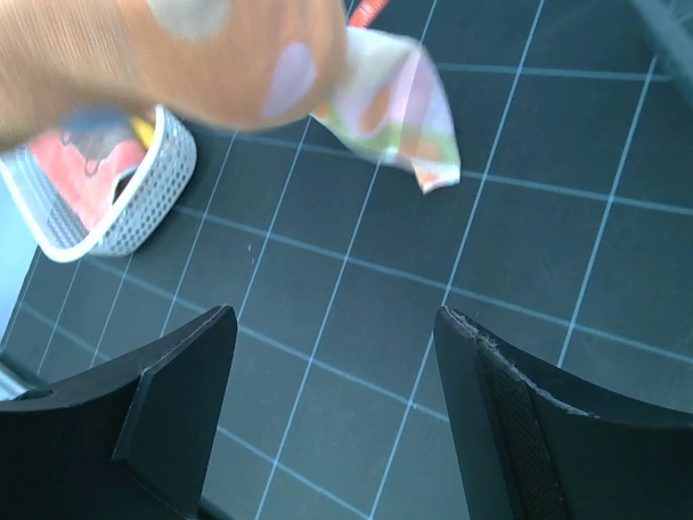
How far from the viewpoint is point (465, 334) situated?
0.396 ft

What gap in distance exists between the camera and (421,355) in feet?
1.321

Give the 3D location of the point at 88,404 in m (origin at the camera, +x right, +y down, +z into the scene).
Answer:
(-0.038, 0.021, 0.064)

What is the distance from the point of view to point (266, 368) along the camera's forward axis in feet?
1.538

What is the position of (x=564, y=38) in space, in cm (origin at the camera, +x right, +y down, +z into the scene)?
(20.0, -20.3, 40.8)

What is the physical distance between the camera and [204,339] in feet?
0.380

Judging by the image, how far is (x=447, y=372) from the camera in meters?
0.140

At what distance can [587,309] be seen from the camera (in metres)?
0.353

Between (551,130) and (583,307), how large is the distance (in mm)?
158

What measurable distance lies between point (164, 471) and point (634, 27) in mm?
475

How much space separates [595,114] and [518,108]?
65 millimetres

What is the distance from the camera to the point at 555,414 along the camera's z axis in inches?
2.75

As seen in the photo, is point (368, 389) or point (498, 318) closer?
point (498, 318)

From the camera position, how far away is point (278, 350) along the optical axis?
46.7 cm

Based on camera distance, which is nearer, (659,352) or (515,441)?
(515,441)

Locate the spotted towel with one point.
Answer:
[204, 58]

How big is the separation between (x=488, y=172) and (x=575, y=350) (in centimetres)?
17.1

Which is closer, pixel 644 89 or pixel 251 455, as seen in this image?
pixel 644 89
